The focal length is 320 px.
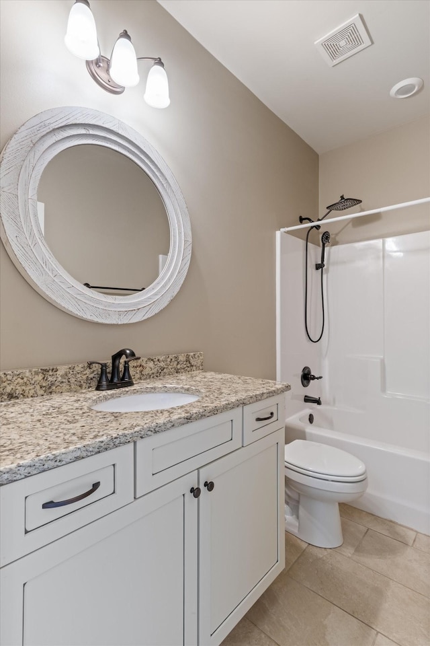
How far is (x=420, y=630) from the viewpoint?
1.23 metres

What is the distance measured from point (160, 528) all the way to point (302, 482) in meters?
1.05

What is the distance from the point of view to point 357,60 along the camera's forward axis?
1859 mm

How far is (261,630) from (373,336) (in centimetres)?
202

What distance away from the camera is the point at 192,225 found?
1.67 m

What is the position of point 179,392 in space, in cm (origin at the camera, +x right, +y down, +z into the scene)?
(-14, 28, 128)

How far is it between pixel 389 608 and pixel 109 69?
8.08 feet

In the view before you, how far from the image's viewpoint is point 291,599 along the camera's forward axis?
1384 mm

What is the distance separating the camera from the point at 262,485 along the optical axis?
1.22m

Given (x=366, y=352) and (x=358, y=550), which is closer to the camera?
(x=358, y=550)

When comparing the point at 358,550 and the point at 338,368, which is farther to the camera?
the point at 338,368

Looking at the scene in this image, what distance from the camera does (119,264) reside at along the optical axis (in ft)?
4.43

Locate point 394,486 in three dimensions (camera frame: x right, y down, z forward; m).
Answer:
(1.08, 0.98, 1.93)

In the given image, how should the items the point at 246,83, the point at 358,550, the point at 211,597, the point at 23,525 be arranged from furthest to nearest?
the point at 246,83 → the point at 358,550 → the point at 211,597 → the point at 23,525

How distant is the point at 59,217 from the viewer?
117 cm

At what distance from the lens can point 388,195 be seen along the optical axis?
253 cm

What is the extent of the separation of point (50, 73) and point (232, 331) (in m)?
1.40

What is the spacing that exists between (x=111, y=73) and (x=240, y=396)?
1291 millimetres

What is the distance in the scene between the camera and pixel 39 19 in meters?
1.11

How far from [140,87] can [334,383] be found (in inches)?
96.4

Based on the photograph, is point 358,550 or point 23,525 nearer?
point 23,525

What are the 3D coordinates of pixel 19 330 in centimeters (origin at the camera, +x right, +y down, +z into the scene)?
(-65, 2, 107)

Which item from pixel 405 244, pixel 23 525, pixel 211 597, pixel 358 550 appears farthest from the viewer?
pixel 405 244
